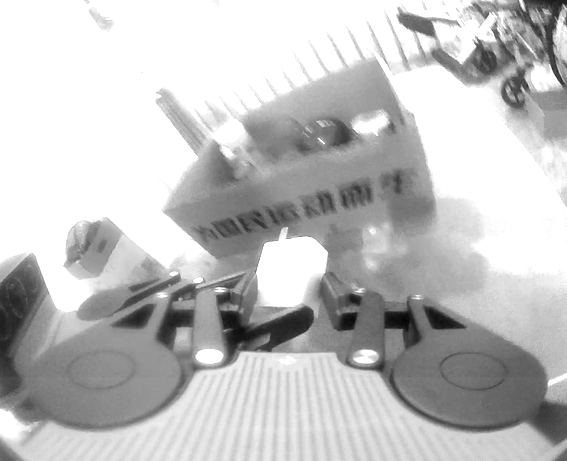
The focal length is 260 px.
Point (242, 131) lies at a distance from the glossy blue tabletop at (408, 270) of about 0.345 m.
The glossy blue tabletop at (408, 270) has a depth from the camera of 0.228 m.
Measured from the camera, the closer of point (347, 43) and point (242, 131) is point (242, 131).
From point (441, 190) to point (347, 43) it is 1.855 m.
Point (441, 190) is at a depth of 0.266 m.
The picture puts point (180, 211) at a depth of 0.313 m.
